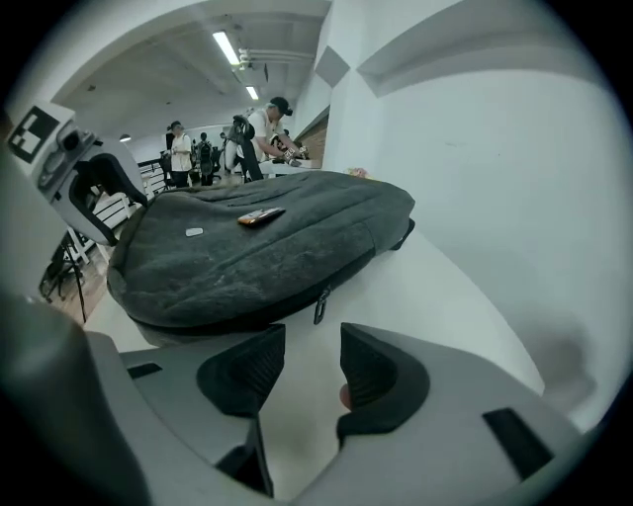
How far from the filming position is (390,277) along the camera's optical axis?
19.8cm

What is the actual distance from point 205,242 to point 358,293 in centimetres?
19.4

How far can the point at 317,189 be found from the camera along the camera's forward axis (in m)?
0.284

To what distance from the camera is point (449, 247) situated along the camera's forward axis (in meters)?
0.398

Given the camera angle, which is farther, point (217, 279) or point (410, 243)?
point (410, 243)

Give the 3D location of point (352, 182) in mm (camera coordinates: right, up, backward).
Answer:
(69, 135, -274)

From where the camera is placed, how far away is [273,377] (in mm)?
84

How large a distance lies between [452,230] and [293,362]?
1.837ft

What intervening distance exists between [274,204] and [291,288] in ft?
0.687

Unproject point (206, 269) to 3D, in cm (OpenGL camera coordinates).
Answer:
(-10.7, -1.8, -12.3)

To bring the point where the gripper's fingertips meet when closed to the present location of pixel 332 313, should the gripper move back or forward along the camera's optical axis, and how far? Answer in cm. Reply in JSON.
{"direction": "forward", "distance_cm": 3.8}

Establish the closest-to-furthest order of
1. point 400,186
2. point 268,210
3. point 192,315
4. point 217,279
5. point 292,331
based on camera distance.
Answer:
point 192,315 → point 217,279 → point 292,331 → point 268,210 → point 400,186

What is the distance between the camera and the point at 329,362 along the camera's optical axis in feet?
0.346

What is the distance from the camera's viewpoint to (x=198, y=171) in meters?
2.702

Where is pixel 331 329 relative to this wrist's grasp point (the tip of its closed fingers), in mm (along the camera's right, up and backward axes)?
(21, -21, -24)

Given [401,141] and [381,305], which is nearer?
[381,305]

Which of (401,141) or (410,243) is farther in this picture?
(401,141)

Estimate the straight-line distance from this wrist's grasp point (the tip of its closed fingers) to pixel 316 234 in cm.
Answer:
7.5

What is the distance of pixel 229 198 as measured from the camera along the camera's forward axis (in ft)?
0.840

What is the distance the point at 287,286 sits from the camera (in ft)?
0.331

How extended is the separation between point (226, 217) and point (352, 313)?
8.71 inches

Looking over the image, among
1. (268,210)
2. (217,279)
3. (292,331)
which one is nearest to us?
(217,279)

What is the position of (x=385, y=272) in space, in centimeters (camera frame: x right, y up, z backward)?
(9.9, -3.1, -20.6)

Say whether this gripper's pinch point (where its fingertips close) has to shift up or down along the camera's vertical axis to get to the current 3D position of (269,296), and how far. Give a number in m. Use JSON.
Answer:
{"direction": "up", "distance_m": 0.022}

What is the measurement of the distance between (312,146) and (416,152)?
7.650ft

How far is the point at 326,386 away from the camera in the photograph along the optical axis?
89mm

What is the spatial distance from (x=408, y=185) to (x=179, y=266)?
74.8 cm
